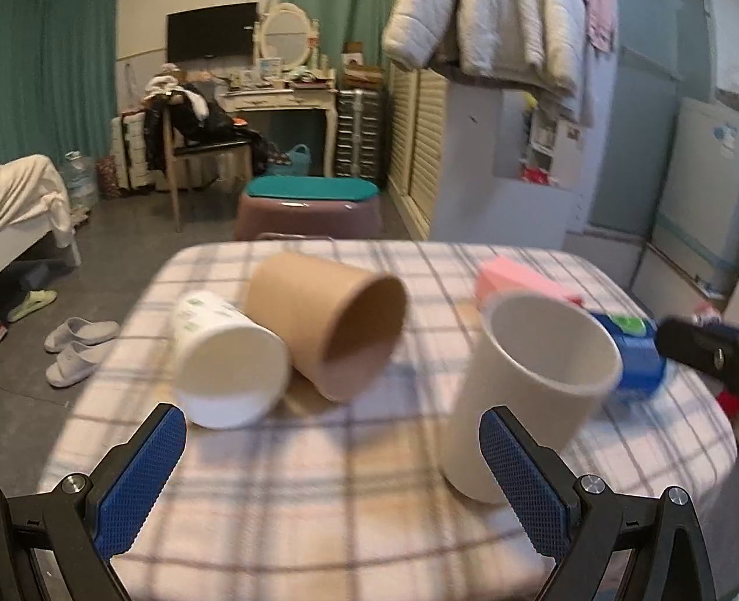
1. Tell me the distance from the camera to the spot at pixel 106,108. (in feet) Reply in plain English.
Around 6.9 feet.
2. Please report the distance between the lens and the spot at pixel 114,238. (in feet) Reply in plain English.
Somewhere near 5.2 feet.
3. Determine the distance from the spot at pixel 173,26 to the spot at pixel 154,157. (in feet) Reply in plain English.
Looks like 4.5 feet.
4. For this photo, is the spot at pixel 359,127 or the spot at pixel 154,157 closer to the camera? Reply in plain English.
Looks like the spot at pixel 154,157.
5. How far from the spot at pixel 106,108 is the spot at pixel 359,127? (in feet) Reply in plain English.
About 7.2 feet.
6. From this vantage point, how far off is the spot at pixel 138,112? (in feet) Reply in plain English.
6.2 feet, roughly.
